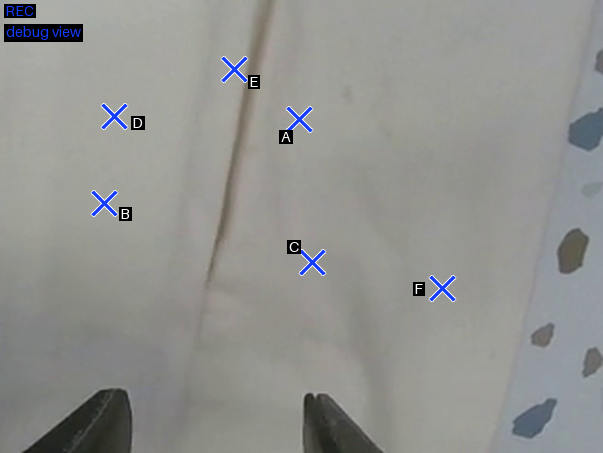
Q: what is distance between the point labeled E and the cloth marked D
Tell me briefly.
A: Roughly 3.8 cm in a straight line.
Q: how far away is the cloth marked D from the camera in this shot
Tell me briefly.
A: About 20.3 cm.
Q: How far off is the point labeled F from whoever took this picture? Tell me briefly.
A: Depth: 24.1 cm.
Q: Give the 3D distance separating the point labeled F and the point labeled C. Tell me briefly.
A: Close to 4.7 cm.
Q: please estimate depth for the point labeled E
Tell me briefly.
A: 21.4 cm from the camera.
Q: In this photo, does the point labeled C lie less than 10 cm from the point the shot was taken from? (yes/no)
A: no
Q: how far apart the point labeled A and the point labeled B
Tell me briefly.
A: Around 6.3 cm.
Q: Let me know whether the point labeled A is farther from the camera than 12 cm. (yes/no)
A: yes
